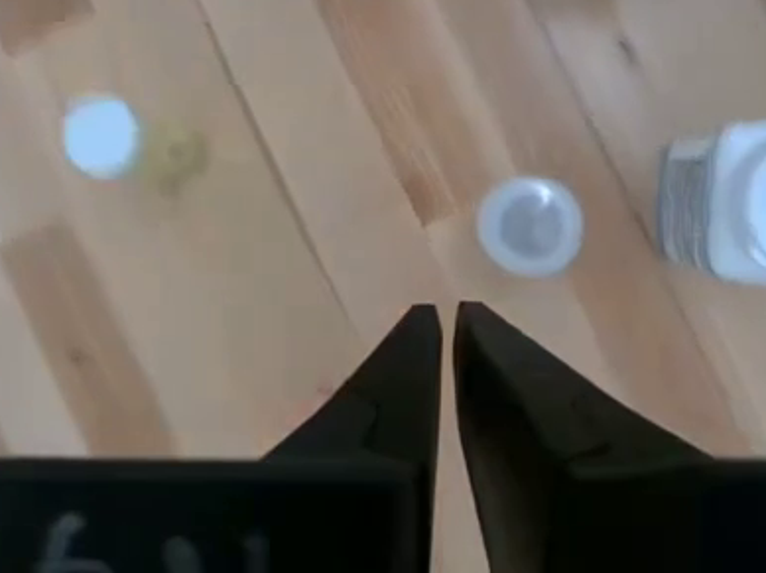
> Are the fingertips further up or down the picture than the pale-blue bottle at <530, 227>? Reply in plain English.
The fingertips are further down in the picture.
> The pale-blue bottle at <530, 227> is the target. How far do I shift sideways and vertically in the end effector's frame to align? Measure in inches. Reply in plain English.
The in-plane displacement from the gripper axis to the pale-blue bottle at <530, 227> amounts to 1.8 in right and 1.4 in down.
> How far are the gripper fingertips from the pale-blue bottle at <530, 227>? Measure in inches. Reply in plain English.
Right now, the pale-blue bottle at <530, 227> is 6.0 in from the gripper tips.
